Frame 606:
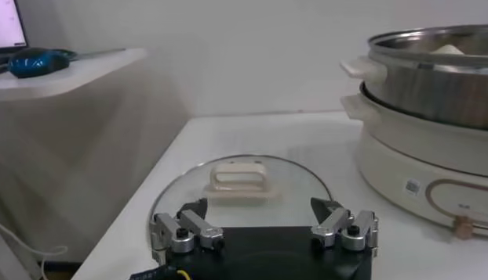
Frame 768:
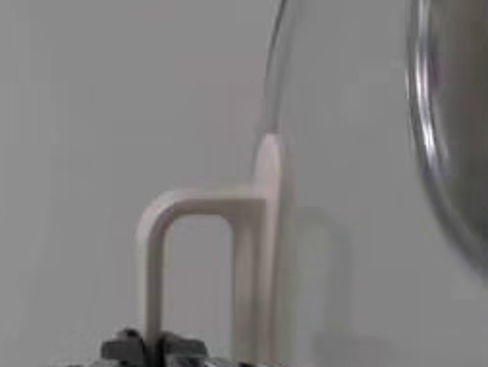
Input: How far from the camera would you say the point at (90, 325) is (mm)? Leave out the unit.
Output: 557
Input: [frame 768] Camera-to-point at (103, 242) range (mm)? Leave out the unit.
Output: 550
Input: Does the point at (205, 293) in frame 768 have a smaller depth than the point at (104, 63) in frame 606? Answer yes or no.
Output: no
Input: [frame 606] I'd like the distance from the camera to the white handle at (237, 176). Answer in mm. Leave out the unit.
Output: 404
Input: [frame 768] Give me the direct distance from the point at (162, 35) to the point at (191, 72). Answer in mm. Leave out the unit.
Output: 40
